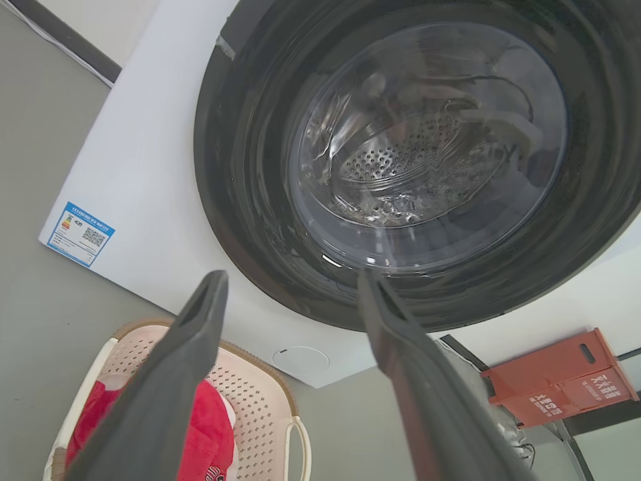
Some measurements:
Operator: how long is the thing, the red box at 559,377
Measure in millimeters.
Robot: roughly 411 millimeters
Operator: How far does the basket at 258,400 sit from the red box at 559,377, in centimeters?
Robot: roughly 118.7 centimeters
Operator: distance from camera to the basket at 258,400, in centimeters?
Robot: roughly 51.3 centimeters
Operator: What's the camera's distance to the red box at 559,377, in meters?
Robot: roughly 1.107 meters
